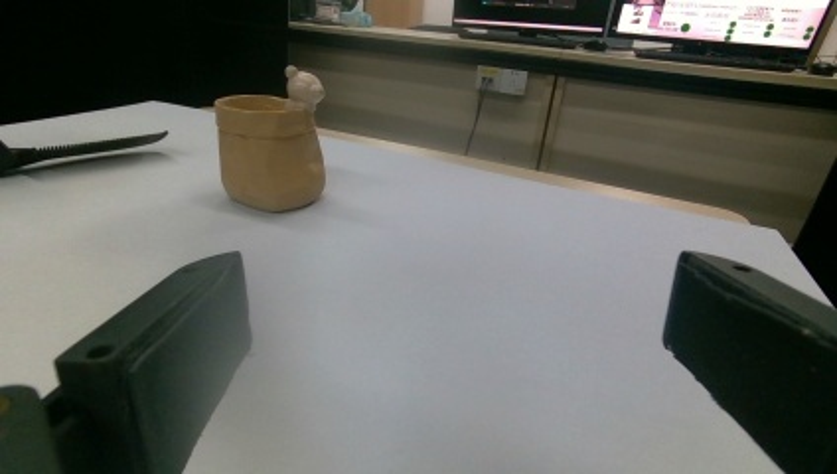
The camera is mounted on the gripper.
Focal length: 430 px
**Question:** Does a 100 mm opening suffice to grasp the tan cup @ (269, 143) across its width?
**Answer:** Yes.

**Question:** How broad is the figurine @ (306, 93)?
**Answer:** About 26 mm.

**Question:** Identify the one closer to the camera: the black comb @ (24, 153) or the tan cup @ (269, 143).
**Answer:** The tan cup.

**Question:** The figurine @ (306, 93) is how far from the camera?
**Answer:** About 325 mm.

